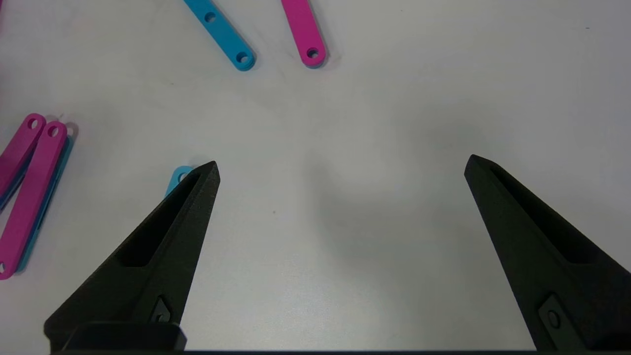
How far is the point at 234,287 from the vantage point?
0.23m

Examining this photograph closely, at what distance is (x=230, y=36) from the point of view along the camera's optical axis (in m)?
0.26

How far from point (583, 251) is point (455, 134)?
163 mm

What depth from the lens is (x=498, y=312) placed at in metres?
0.20

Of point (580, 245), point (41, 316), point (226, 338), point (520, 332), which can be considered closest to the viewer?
point (580, 245)

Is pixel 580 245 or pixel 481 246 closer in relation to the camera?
pixel 580 245

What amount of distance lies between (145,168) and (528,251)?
0.858 feet

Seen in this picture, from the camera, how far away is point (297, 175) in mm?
239

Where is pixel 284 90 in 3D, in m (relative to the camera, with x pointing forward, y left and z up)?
(0.254, 0.026, 0.072)

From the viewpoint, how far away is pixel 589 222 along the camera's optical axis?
0.679ft

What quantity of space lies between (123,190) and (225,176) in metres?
0.09

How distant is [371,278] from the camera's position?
8.56 inches

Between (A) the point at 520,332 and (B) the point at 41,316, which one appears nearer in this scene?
(A) the point at 520,332

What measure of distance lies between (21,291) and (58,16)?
24.7 cm

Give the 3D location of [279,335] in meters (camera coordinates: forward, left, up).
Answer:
(0.218, 0.026, -0.104)

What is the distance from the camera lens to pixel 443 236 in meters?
0.22

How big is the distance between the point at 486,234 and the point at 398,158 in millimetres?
78

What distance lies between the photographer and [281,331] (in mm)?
218

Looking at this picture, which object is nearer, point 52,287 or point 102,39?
point 52,287

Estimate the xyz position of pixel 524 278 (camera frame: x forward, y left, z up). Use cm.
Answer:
(8.8, -5.7, -2.7)

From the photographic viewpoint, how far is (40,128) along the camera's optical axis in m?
0.26

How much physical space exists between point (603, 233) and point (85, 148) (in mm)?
390

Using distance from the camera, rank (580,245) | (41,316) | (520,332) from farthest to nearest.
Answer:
(41,316)
(520,332)
(580,245)
